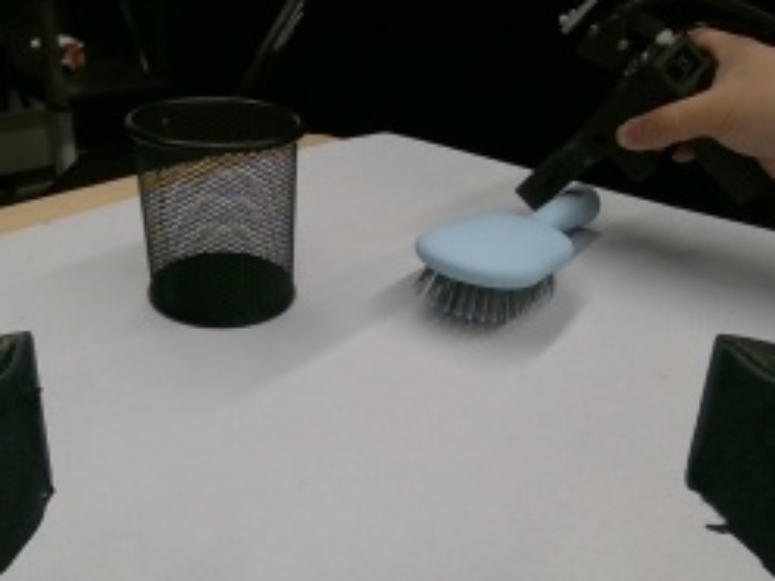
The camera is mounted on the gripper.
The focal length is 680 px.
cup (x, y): (217,213)
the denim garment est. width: not in the image
